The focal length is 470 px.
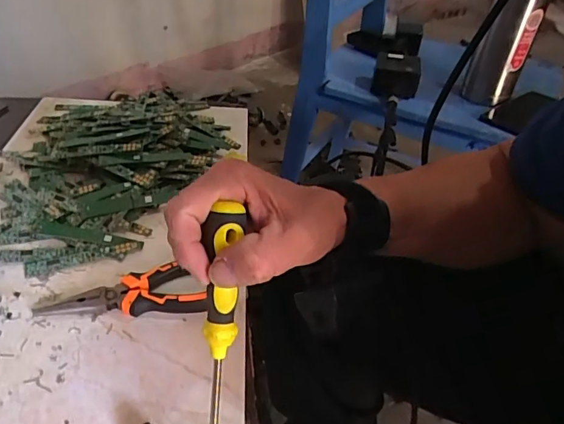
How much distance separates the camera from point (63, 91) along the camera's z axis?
1234 mm

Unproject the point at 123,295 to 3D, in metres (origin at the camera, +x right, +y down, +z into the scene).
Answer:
(-0.131, 0.069, 0.379)

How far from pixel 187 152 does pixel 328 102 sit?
340mm

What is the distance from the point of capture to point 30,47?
42.23 inches

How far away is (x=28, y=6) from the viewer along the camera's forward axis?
974 millimetres

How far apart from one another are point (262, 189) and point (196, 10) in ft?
3.498

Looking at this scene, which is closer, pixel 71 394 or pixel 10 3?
pixel 71 394

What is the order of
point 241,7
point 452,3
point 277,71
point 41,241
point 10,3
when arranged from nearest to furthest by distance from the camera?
point 41,241
point 10,3
point 241,7
point 277,71
point 452,3

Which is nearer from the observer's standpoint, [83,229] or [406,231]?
[406,231]

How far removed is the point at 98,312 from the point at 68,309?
23 millimetres

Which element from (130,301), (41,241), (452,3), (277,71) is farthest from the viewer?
(452,3)

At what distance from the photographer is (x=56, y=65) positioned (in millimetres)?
1154

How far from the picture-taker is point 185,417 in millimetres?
322

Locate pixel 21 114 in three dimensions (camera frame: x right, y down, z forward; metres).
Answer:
(-0.359, -0.134, 0.606)

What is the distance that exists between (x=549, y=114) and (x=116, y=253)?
373mm

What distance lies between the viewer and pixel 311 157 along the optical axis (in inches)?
39.34

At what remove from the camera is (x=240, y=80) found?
4.480 feet

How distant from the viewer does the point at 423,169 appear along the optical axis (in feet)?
1.234

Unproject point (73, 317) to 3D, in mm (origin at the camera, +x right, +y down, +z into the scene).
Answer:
(-169, 85, 369)

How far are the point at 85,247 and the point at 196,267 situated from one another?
21.5 cm

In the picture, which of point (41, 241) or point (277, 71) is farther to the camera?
point (277, 71)

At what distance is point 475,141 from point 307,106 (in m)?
0.277

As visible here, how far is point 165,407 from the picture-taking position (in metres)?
0.326
